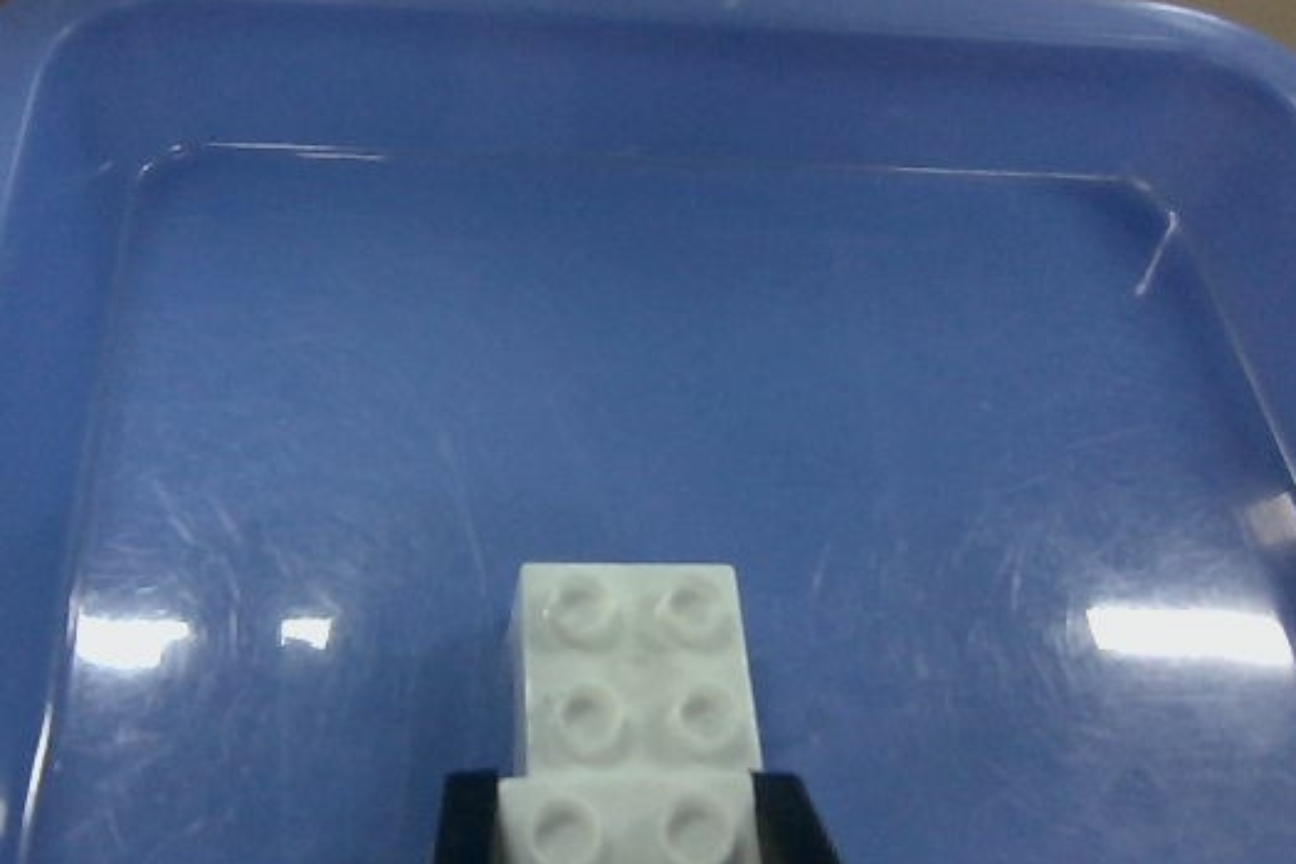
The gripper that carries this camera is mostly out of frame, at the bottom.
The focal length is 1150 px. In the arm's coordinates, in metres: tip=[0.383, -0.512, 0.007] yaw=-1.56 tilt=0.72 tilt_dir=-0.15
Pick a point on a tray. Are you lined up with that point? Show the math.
Tray: at (339, 285)
Where the gripper would land if lowered straight down: (622, 845)
Offset right in the image ≈ -0.047 m
Offset up in the image ≈ 0.104 m
Image right, in the arm's axes = (cos(yaw), sin(yaw)) = (cos(-1.56), sin(-1.56)) = (0.011, -1.000)
Image up, in the arm's axes = (-sin(yaw), cos(yaw)) = (1.000, 0.011)
Move = offset right · image right + offset up · image up = -0.047 · (0.011, -1.000) + 0.104 · (1.000, 0.011) = (0.103, 0.048) m
New position = tip + move = (0.383, -0.512) + (0.103, 0.048) = (0.486, -0.464) m
Distance to move = √(0.103² + 0.048²) = 0.114 m
Lined up (within 0.02 m)? 0.114 ≥ 0.02, so no
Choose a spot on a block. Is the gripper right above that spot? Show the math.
Block: at (628, 648)
Where the gripper would land if lowered straight down: (622, 845)
Offset right in the image ≈ 0.000 m
Offset up in the image ≈ 0.025 m
Image right, in the arm's axes = (cos(yaw), sin(yaw)) = (cos(-1.56), sin(-1.56)) = (0.011, -1.000)
Image up, in the arm's axes = (-sin(yaw), cos(yaw)) = (1.000, 0.011)
Move = offset right · image right + offset up · image up = 0.000 · (0.011, -1.000) + 0.025 · (1.000, 0.011) = (0.025, 0.000) m
New position = tip + move = (0.383, -0.512) + (0.025, 0.000) = (0.408, -0.512) m
Distance to move = √(0.025² + 0.000²) = 0.025 m
Lined up (within 0.02 m)? 0.025 ≥ 0.02, so no
